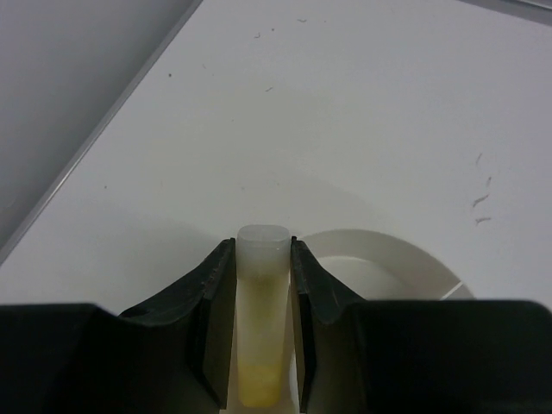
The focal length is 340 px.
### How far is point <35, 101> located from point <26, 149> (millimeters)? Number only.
55

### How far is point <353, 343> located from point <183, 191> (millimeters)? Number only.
290

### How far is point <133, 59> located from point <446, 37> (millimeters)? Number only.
392

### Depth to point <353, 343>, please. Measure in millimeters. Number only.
40

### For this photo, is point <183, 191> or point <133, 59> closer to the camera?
point <183, 191>

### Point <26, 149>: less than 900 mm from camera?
yes

